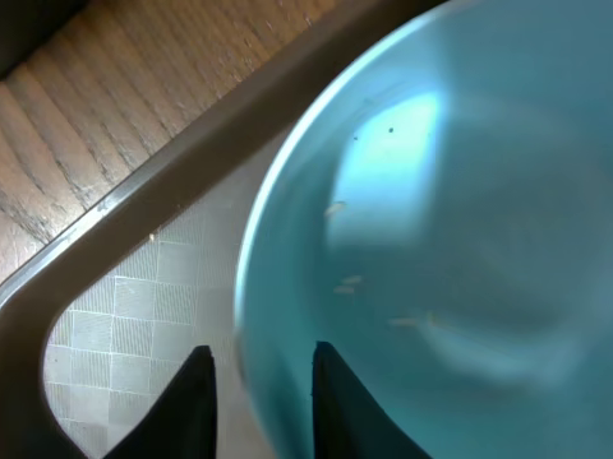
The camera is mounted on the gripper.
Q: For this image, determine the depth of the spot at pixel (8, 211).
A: 116 millimetres
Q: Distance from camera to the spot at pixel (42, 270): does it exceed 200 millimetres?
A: nope
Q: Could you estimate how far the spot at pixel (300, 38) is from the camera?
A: 113 millimetres
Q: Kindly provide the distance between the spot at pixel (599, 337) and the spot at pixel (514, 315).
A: 25 millimetres
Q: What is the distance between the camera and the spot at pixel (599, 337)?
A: 128 millimetres
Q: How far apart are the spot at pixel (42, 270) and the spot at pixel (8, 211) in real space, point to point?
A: 22 millimetres
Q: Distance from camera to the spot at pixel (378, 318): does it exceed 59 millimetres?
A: yep
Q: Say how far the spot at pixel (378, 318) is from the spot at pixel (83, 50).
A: 113 millimetres
